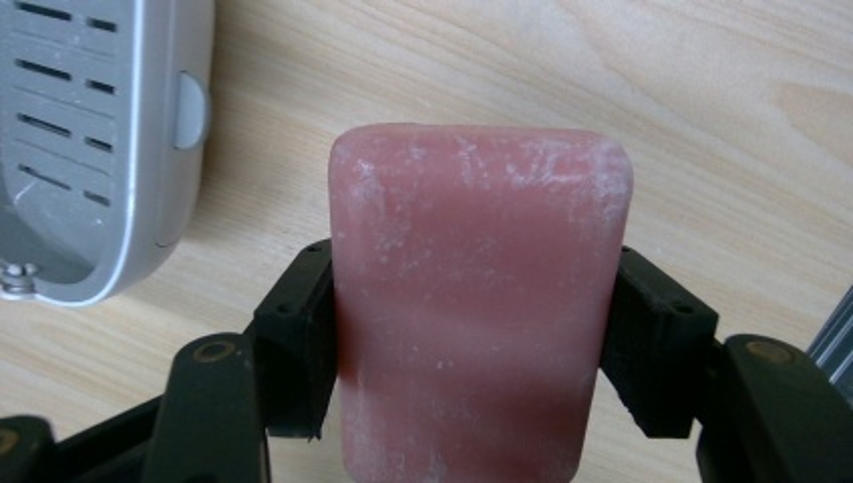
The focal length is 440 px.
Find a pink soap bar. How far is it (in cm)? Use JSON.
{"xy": [481, 210], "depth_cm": 7.0}
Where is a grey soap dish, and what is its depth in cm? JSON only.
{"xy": [105, 71], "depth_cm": 12.3}
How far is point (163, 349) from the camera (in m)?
0.189
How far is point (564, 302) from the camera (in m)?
0.075
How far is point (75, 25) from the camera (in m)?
0.125
